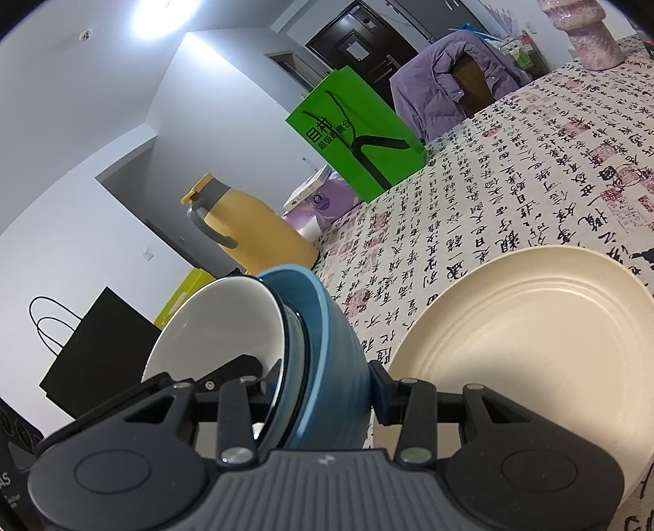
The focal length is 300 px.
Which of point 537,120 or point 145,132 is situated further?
point 145,132

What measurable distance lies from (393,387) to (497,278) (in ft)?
0.512

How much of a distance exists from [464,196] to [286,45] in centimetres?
449.8

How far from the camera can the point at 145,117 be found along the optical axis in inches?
107.83

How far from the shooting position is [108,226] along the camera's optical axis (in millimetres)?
2255

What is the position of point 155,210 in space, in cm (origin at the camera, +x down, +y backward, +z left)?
(-121.7, -376.0, 247.1)

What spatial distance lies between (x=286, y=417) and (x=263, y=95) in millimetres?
3051

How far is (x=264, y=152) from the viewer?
282.8 centimetres

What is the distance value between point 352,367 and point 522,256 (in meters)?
0.167

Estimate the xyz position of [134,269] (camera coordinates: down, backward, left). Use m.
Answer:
(-0.228, -2.345, 1.742)

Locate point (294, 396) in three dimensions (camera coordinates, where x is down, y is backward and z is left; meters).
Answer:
(0.033, -0.095, 0.011)

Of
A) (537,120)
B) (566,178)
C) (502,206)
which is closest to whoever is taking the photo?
(566,178)

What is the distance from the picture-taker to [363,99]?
505 millimetres

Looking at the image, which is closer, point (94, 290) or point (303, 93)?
point (94, 290)

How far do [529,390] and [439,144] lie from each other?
59.4 centimetres

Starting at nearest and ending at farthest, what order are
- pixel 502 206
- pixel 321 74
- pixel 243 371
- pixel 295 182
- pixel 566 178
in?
pixel 243 371
pixel 566 178
pixel 502 206
pixel 295 182
pixel 321 74

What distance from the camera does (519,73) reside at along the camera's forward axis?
2.481 feet

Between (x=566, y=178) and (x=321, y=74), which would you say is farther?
(x=321, y=74)

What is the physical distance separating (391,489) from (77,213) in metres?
3.176

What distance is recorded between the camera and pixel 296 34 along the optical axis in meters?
3.382

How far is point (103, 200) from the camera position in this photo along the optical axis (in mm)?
2266

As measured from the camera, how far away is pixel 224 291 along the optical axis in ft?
0.501

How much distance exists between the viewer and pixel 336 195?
0.709m
